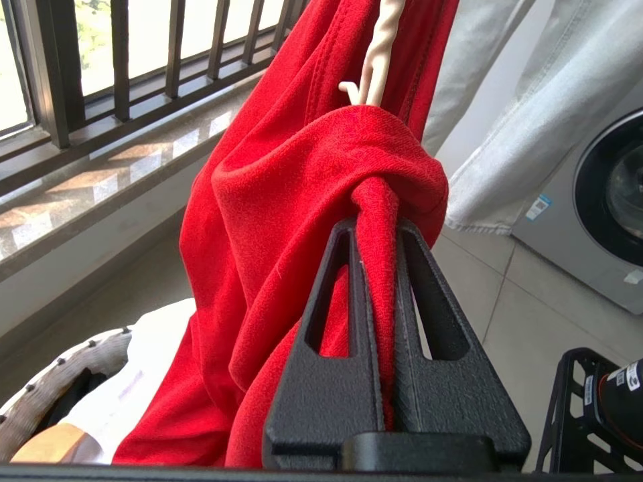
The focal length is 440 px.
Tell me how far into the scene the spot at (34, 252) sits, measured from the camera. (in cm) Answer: around 71.1 centimeters
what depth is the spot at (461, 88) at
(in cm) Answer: around 68.7 centimeters
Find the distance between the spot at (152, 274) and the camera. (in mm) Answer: around 1046 millimeters
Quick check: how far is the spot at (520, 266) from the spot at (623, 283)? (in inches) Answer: around 13.0 inches
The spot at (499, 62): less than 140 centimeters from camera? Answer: yes
